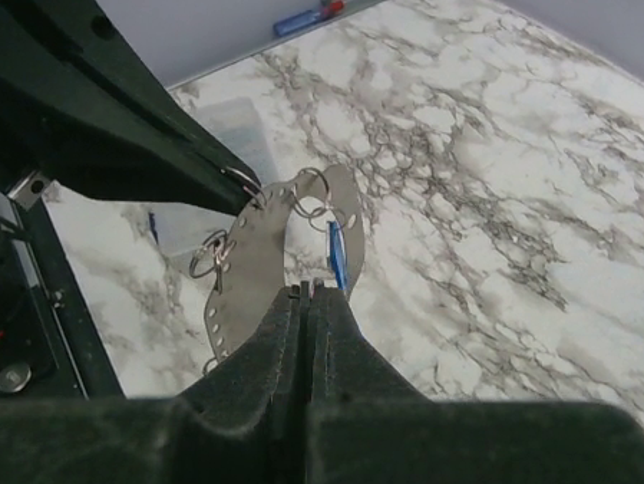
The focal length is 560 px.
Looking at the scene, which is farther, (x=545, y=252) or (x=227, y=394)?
(x=545, y=252)

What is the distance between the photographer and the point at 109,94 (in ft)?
0.67

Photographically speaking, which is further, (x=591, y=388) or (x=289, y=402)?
(x=591, y=388)

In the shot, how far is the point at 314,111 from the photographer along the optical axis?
72.2cm

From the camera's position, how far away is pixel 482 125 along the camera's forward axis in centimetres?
68.0

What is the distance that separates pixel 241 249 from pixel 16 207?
0.56m

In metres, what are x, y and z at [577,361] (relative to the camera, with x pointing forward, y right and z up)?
(0.488, 0.224, -0.105)

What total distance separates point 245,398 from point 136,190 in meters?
0.18

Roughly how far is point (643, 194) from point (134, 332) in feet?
1.80

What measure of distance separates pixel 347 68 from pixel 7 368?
542mm

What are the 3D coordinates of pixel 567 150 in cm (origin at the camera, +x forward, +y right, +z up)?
(64.2, 28.6, 10.7)

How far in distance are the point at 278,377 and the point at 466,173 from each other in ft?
1.92

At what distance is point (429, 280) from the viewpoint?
55.3 centimetres

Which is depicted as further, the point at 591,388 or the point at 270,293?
the point at 591,388

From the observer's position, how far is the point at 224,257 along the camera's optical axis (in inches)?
8.62

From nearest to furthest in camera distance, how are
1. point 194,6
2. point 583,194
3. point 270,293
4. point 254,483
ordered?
1. point 254,483
2. point 270,293
3. point 583,194
4. point 194,6

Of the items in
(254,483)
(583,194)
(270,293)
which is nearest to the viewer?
(254,483)

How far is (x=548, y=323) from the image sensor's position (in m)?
0.51

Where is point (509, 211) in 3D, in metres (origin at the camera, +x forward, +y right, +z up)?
(0.596, 0.201, 0.032)

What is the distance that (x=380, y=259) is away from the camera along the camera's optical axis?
572 millimetres

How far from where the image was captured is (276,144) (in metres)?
0.69

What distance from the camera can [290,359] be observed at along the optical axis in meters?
0.09

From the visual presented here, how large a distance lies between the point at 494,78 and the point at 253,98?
0.32 m
